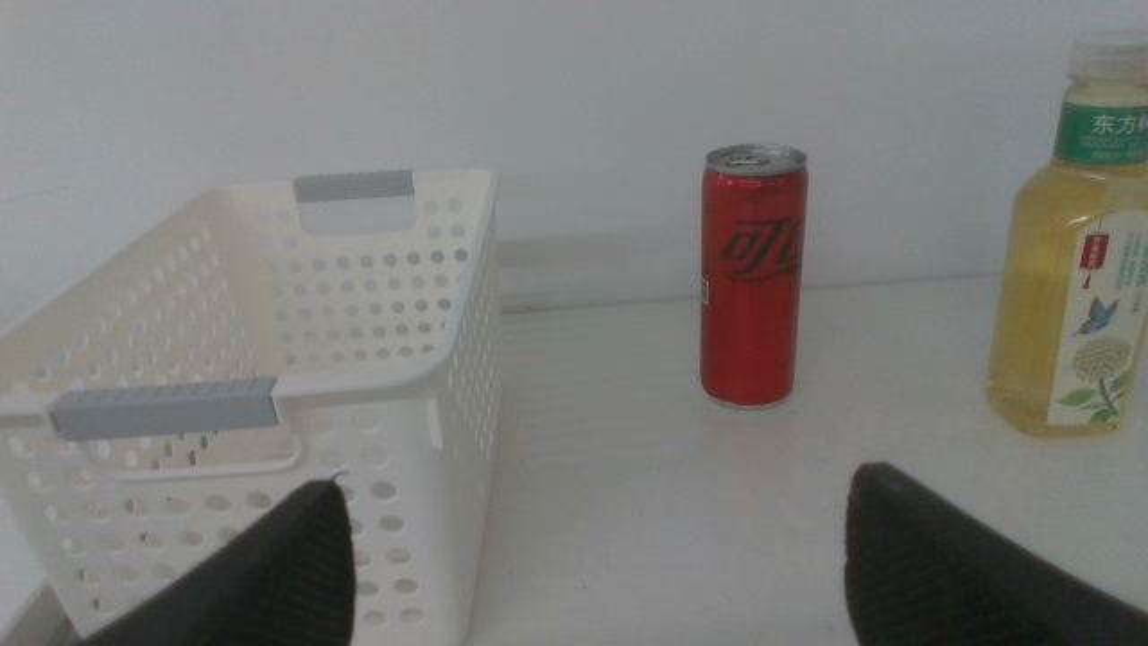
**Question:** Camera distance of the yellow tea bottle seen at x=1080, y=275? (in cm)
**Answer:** 39 centimetres or so.

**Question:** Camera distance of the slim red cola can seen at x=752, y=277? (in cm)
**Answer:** 44 centimetres or so.

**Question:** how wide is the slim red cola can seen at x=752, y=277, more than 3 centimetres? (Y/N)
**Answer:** Y

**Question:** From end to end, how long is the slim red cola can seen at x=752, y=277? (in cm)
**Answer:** I make the slim red cola can seen at x=752, y=277 about 15 centimetres.

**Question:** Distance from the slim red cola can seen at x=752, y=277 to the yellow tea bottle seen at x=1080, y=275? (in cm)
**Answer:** Roughly 15 centimetres.

